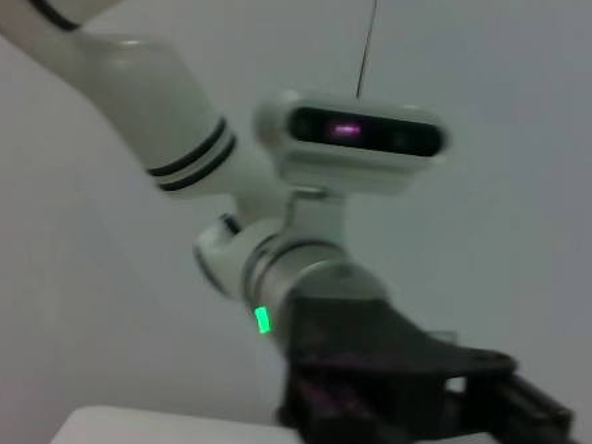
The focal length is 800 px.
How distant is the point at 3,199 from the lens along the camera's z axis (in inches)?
28.51

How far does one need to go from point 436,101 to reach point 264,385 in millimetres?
308

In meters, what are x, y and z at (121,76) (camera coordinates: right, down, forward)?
(-0.086, -0.072, 0.405)

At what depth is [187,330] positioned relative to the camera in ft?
2.441

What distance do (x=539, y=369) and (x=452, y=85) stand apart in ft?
0.937

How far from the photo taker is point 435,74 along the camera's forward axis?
73.0cm

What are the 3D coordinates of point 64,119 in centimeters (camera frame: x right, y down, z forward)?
(-20.1, -8.9, 71.9)

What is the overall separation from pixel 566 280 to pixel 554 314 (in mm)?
35

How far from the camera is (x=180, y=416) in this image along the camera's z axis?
724 mm

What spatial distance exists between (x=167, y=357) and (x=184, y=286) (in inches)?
2.64

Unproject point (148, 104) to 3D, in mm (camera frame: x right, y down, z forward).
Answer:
(-74, -60, 415)

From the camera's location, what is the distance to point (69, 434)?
0.660 meters

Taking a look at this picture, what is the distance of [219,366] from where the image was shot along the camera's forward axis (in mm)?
748

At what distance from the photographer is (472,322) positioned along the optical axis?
0.757 m

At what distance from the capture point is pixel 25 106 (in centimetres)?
71.6

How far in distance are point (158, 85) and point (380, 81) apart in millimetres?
351

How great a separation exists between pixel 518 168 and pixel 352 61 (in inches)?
7.29

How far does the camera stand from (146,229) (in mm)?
733
